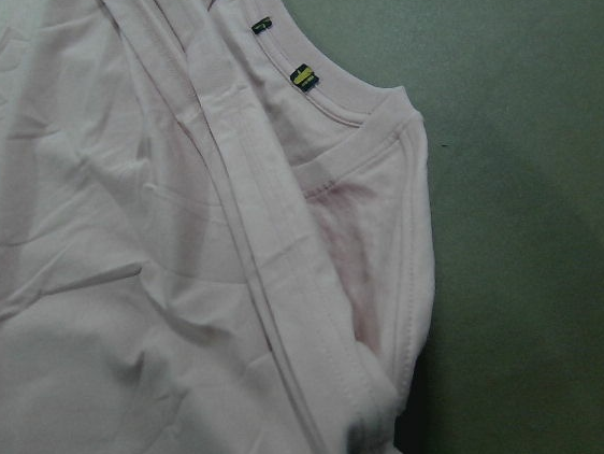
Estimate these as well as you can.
the fabric near <114, 236> distance from viewpoint (millimetres) = 282
which farther the spot at pixel <320, 328> vs the spot at pixel <545, 301> = spot at pixel <545, 301>
depth of the spot at pixel <155, 329> (millimetres) = 259
